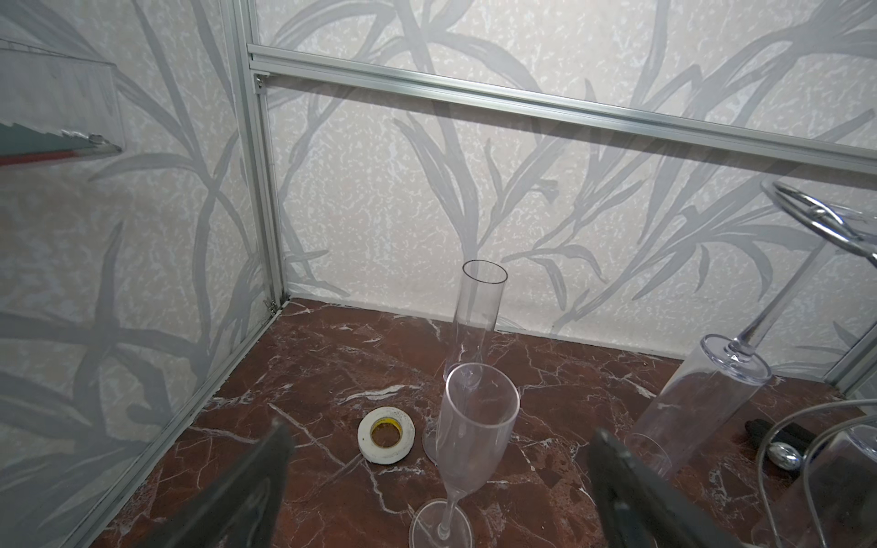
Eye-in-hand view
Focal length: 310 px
- the white tape roll width estimate: 7.3 cm
